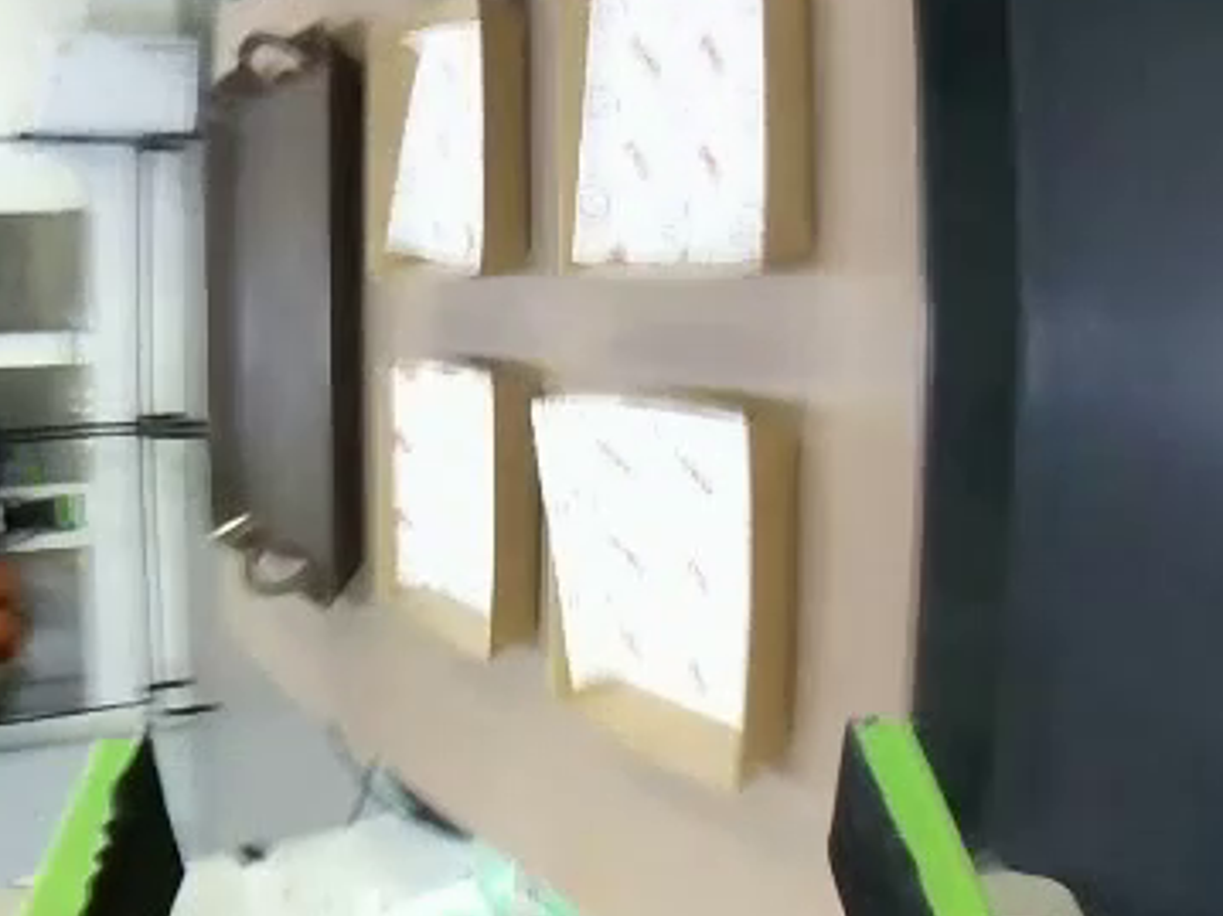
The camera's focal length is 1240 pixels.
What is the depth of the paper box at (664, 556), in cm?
51.8
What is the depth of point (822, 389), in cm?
43.5
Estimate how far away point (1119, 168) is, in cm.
31.4
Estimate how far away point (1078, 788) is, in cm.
33.3
